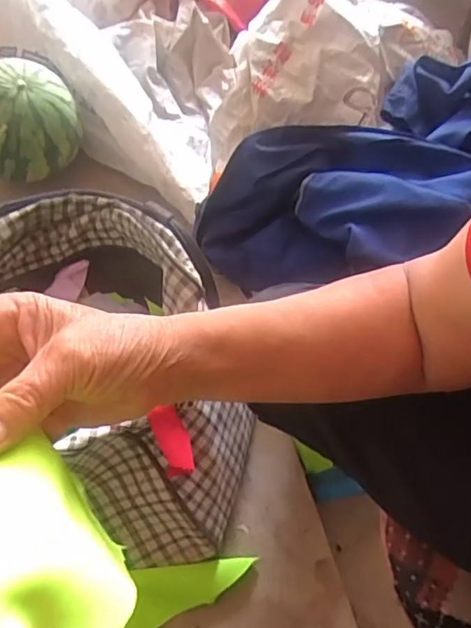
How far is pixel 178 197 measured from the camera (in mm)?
833

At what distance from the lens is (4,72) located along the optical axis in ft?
2.456

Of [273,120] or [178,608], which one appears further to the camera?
[273,120]

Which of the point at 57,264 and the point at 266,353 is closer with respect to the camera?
the point at 266,353

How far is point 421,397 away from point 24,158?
2.111 ft

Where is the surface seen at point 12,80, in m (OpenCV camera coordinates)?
(-0.302, -0.315, 0.744)

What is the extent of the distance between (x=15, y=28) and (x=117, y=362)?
0.826 m

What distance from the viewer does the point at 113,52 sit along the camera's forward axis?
2.799ft

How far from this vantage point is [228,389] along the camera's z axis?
1.060 ft

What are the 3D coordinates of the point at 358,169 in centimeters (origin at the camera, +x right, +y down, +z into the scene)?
(15.4, -18.1, 68.6)

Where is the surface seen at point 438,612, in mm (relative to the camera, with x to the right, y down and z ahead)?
(169, 249, 454)

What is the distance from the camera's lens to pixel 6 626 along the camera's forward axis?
0.193 meters

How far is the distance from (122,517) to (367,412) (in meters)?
0.305

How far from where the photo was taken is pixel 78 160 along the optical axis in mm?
905

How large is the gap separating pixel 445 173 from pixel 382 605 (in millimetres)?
548

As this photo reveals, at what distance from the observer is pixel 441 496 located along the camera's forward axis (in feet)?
1.263

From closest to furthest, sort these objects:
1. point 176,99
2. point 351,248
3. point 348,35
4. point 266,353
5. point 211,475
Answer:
point 266,353
point 211,475
point 351,248
point 348,35
point 176,99

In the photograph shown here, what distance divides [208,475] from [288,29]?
567 millimetres

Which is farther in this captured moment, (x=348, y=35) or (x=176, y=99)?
(x=176, y=99)

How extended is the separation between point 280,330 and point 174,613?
1.373 feet

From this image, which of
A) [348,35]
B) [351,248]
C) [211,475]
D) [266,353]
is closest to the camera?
[266,353]

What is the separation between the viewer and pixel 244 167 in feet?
2.292

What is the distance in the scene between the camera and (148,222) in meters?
0.600
